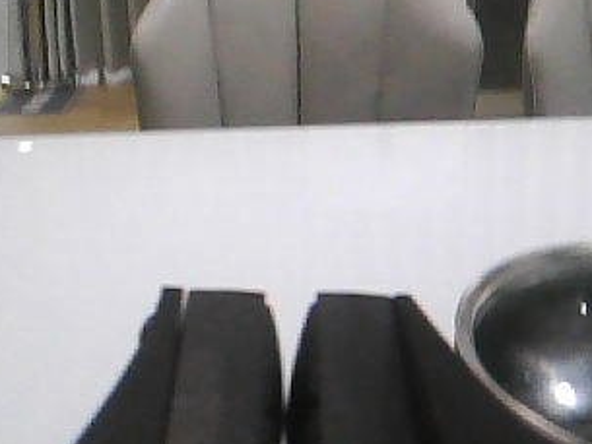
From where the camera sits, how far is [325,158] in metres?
0.846

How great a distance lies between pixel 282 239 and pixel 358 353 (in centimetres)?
58.2

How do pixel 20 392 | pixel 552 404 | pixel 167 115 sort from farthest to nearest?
1. pixel 167 115
2. pixel 20 392
3. pixel 552 404

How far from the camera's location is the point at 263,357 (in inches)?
4.04

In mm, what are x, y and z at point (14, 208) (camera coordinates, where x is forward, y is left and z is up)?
(739, 217, 11)

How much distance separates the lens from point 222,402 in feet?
0.307

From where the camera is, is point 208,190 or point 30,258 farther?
point 208,190

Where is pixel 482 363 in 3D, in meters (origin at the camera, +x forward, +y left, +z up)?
(0.364, -0.070, -0.053)

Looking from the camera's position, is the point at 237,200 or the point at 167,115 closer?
the point at 237,200

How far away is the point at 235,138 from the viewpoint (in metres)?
0.903

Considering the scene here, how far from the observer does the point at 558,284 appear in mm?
420

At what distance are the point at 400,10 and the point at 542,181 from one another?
0.609 meters

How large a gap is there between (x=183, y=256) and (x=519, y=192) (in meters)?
0.277

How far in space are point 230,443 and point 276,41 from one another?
4.349 ft

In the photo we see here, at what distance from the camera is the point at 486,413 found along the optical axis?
0.091 metres

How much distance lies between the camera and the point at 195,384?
0.096 meters

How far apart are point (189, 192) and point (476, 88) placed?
638mm

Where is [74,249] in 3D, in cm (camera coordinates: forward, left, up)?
(67.5, 15.5, -1.9)

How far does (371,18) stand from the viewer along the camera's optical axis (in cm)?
135.5

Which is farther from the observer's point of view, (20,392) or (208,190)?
(208,190)

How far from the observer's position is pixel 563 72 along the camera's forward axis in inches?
50.45

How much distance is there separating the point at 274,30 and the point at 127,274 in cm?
81.3

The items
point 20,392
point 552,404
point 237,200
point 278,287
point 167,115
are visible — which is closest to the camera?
point 552,404
